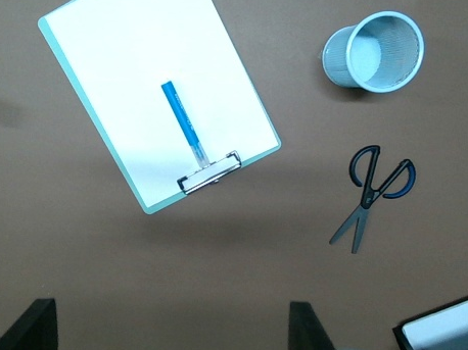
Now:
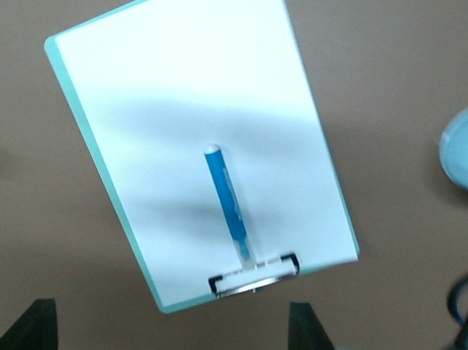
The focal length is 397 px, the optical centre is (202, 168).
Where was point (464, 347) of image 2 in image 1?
[367, 204]
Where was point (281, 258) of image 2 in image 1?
[227, 157]
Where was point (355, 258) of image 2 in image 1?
[278, 147]
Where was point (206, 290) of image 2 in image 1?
[177, 189]
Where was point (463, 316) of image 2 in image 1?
[362, 182]
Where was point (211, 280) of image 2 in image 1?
[179, 181]
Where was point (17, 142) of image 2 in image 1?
[25, 97]
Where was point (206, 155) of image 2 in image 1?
[162, 86]
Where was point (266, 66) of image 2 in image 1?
[194, 19]
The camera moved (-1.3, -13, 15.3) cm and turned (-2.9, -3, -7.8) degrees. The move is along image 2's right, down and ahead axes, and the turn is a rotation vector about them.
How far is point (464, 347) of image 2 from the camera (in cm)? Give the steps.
In image 1: (367, 204)
Lens distortion: small
Without the rotation = (367, 204) rotated by (2.9, 3, 7.8) degrees = (386, 208)
Shift in y = 208 - 347 = -139 px
Pixels from centre = 208 - 168 = 40 px
Depth = (focal length × move down - pixels from centre × move ahead) / shift = (397 × (-13) - 40 × 15.3) / (-139) = (-5161 - 612) / (-139) = -5773 / (-139) = 41.5 cm
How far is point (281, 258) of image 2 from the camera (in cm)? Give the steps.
In image 1: (227, 157)
Lens distortion: small
Without the rotation = (227, 157) rotated by (2.9, 3, 7.8) degrees = (251, 142)
Shift in y = 142 - 258 = -116 px
Pixels from centre = 142 - 168 = -26 px
Depth = (focal length × move down - pixels from centre × move ahead) / shift = (397 × (-13) - (-26) × 15.3) / (-116) = (-5161 - (-397.8)) / (-116) = -4763.2 / (-116) = 41.1 cm
